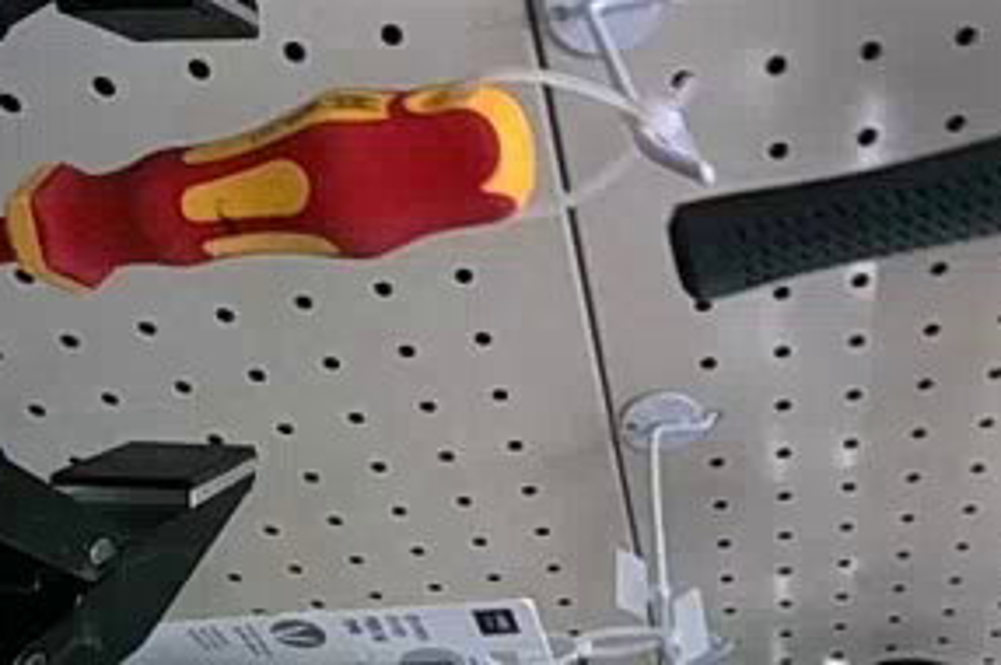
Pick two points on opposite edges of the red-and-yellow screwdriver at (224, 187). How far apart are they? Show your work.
True span ≈ 9.8 cm
Endpoints: (10, 209), (532, 156)
Span in pixels = √((532 − 10)² + (209 − 156)²) = 525 px
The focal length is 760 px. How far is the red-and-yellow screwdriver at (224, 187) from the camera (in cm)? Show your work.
Depth = focal length × true span / span in pixels = 760 × 9.8 / 525 = 14.2 cm
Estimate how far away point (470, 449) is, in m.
0.315
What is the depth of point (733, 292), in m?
0.177
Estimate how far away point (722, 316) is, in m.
0.284
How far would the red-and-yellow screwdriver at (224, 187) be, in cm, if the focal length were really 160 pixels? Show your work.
Depth = focal length × true span / span in pixels = 160 × 9.8 / 525 = 3.0 cm
